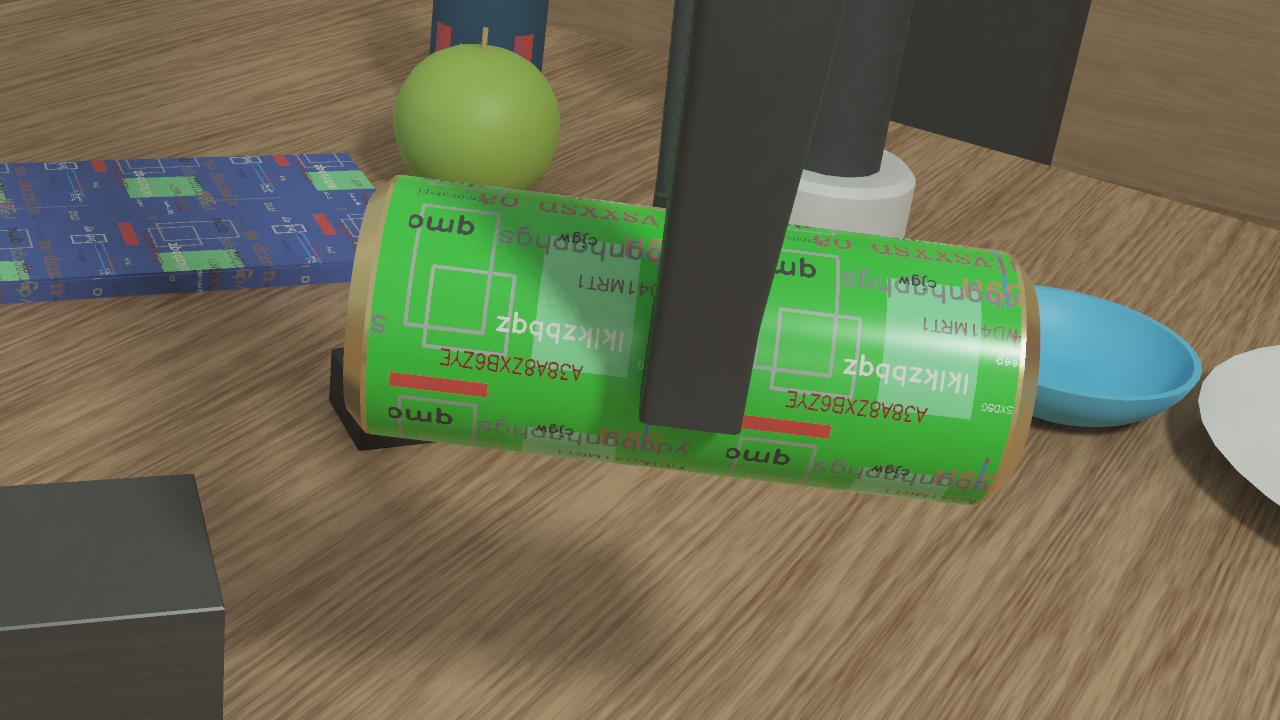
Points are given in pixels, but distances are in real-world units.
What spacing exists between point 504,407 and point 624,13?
3.34 metres

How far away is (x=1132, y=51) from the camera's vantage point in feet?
10.60

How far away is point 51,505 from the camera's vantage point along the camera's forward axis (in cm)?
41.5

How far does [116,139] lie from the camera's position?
2.649ft

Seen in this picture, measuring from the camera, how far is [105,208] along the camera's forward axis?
710 millimetres

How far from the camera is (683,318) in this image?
301mm

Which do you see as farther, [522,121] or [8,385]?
[522,121]

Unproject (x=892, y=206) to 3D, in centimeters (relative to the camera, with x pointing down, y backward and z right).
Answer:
(-7.1, -78.4, 11.7)

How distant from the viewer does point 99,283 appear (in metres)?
0.65

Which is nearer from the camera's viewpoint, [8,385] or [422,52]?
[8,385]

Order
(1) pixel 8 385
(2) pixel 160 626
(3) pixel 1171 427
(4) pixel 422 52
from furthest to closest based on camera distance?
1. (4) pixel 422 52
2. (3) pixel 1171 427
3. (1) pixel 8 385
4. (2) pixel 160 626

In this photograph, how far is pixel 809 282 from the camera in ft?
1.07

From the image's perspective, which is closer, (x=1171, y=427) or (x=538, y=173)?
(x=1171, y=427)

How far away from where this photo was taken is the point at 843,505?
58.5cm

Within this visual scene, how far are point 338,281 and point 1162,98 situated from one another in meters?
2.83

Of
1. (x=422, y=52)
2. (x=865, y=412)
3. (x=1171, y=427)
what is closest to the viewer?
(x=865, y=412)

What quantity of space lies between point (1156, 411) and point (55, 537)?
1.353 ft

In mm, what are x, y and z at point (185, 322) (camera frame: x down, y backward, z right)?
(-14, -646, -174)

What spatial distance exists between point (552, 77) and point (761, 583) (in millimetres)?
514

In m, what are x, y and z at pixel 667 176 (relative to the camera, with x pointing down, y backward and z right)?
(-0.039, -0.363, 0.006)

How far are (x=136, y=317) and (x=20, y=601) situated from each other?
0.915ft

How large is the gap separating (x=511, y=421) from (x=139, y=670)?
122mm

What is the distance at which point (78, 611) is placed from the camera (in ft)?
1.24
